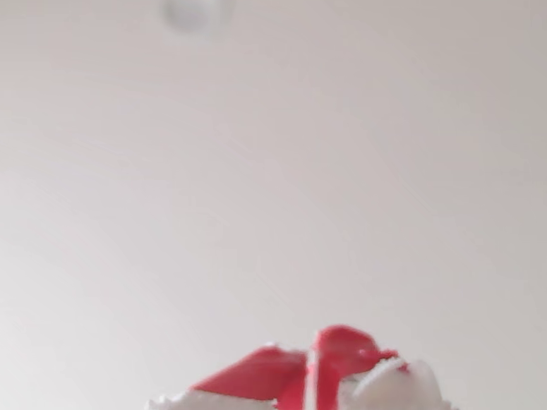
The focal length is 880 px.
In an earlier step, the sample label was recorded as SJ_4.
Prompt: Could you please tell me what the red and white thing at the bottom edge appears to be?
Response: Probably part of the gripper

Prompt: Give the depth of point [281, 99] relative to the camera.
Response: Point [281, 99] lies at roughly 1.54 metres from the camera.

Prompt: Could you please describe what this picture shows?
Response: A blurry view of a plain, pale surface, perhaps a ceiling or wall, with a faint greyish round spot near the top and red and white parts, likely the gripper's, at the bottom edge.

Prompt: How far would I have to move to get from point [200, 207] to the plain white ceiling located at [409, 185] in a straight line?
Response: Measured in 3D, the distance from point [200, 207] to the plain white ceiling located at [409, 185] is 0.37 metres.

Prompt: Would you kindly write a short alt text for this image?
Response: Blurred view of a pale, mostly empty surface with red and white parts at the lower edge.

Prompt: How far away does the plain white ceiling located at [409, 185] sit from the point where this was shot?
Response: From the lens, the plain white ceiling located at [409, 185] is about 1.52 metres away.

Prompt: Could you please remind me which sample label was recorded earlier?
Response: The sample label recorded earlier was SJ_4.

